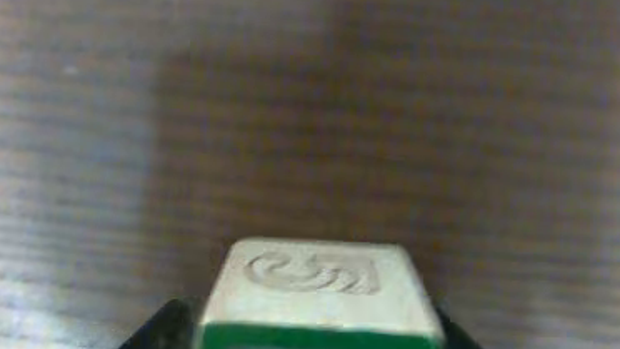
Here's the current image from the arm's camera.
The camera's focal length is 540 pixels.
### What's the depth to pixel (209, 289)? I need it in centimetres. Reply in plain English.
From the lens, pixel (209, 289) is about 9.9 centimeters away.

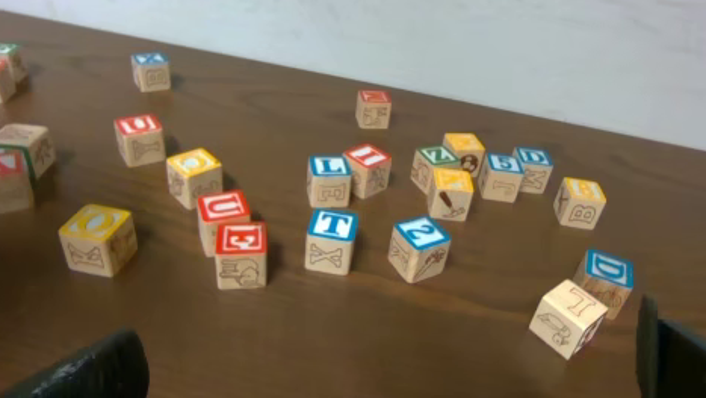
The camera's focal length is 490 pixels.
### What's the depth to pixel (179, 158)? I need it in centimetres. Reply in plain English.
From the lens, pixel (179, 158) is about 36.8 centimeters away.

